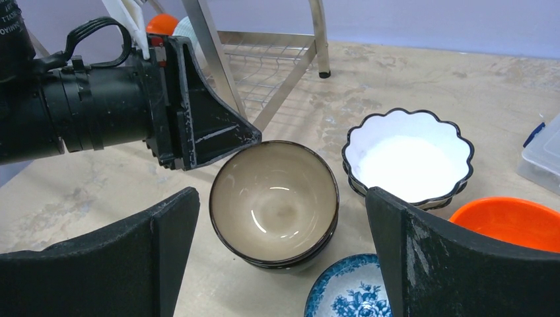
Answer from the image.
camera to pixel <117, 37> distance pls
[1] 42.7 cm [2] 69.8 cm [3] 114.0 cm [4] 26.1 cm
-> 2
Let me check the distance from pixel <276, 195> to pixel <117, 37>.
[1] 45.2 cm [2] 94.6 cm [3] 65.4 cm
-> 3
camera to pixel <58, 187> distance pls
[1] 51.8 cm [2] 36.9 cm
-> 1
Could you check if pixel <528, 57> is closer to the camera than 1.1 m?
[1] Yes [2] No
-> 1
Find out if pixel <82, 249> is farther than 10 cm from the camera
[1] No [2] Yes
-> 1
